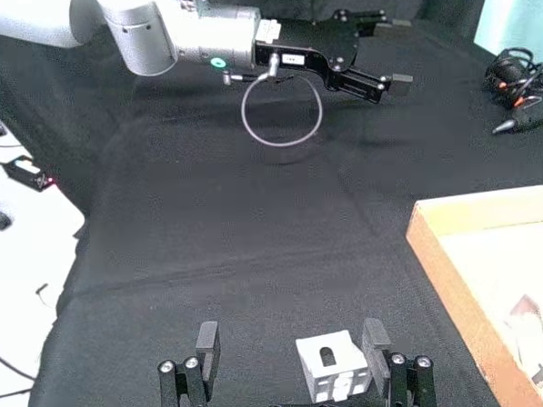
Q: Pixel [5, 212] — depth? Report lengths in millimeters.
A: 1453 millimeters
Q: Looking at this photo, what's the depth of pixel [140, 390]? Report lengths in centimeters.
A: 22.2 centimeters
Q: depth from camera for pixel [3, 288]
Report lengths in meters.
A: 1.172 meters
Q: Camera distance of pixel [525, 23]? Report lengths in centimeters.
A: 86.3 centimeters
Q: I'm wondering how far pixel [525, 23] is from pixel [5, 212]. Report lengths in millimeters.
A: 1866 millimeters
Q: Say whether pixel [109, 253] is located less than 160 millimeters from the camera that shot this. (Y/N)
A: N
